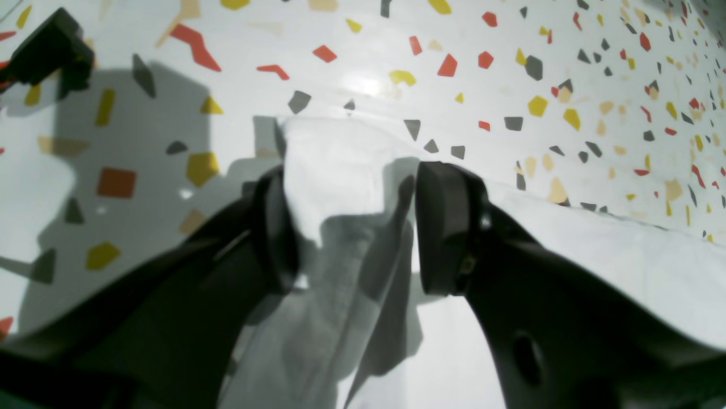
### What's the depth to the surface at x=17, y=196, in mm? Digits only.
89

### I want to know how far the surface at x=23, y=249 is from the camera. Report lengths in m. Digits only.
0.088

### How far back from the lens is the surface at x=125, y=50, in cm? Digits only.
10.3

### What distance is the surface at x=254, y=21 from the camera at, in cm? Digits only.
12.1

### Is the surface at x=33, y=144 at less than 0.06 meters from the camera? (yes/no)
no

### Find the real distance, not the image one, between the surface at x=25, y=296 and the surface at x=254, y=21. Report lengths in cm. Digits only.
11.8

